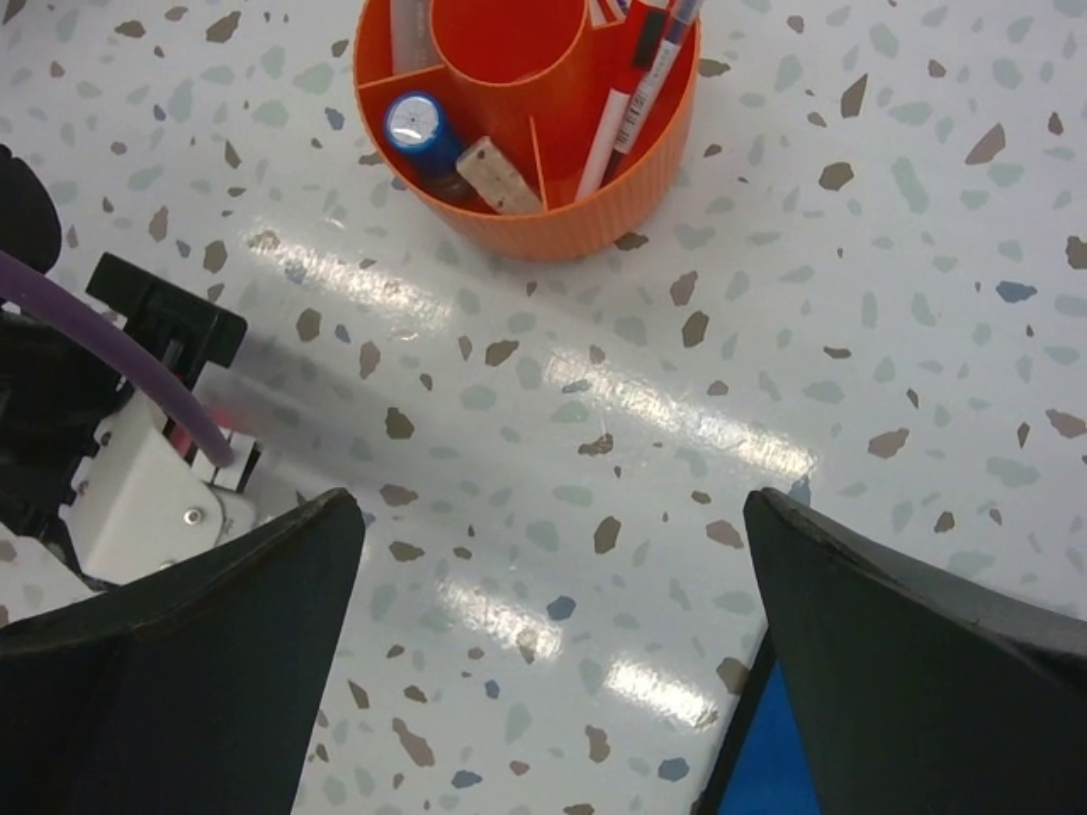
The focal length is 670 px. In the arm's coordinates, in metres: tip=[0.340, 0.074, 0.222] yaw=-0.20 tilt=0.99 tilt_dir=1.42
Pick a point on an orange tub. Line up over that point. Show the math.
Orange tub: at (503, 101)
Spot straight below the gripper: (589, 494)
Gap right in the picture ≈ -0.028 m
Gap up in the picture ≈ 0.154 m
Picture right, in the arm's axes = (cos(yaw), sin(yaw)) = (cos(-0.20), sin(-0.20)) = (0.980, -0.199)
Picture up, in the arm's axes = (-sin(yaw), cos(yaw)) = (0.199, 0.980)
Move = gap right · picture right + gap up · picture up = -0.028 · (0.980, -0.199) + 0.154 · (0.199, 0.980) = (0.003, 0.156) m
Target = tip + move = (0.340, 0.074) + (0.003, 0.156) = (0.343, 0.230) m
Distance to move = √(0.003² + 0.156²) = 0.156 m
Lined up before the move (within 0.02 m)? 0.156 ≥ 0.02, so no
